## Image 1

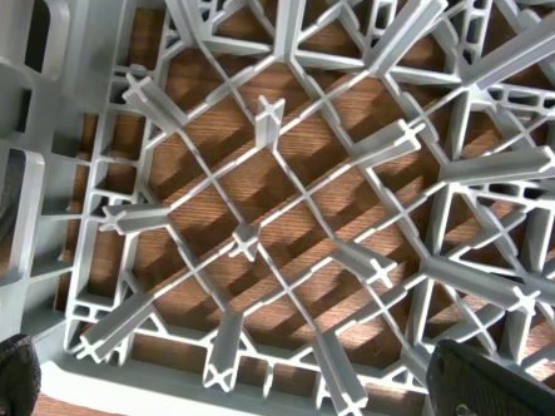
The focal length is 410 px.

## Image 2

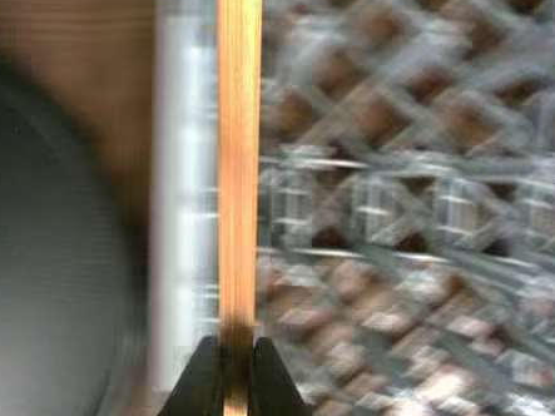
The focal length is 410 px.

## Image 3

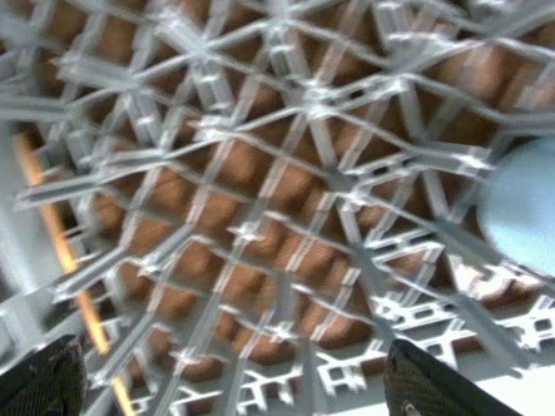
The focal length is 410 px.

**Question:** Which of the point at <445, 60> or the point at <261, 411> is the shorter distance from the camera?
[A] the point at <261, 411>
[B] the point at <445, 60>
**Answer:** [B] the point at <445, 60>

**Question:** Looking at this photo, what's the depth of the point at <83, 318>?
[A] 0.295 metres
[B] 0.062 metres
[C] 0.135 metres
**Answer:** [A] 0.295 metres

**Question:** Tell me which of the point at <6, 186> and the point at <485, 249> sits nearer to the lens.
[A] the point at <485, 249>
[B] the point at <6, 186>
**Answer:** [A] the point at <485, 249>

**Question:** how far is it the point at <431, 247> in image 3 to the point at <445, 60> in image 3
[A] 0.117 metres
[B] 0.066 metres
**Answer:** [A] 0.117 metres

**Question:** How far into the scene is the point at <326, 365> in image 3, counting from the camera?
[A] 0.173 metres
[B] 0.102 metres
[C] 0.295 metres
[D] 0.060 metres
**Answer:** [C] 0.295 metres

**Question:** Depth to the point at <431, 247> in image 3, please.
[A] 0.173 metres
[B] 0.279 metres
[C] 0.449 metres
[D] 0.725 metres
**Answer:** [B] 0.279 metres

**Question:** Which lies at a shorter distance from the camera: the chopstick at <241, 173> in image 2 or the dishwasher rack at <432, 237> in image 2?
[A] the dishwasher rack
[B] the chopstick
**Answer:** [B] the chopstick

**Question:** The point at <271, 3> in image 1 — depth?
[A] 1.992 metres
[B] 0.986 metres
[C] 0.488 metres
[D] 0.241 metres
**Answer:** [D] 0.241 metres

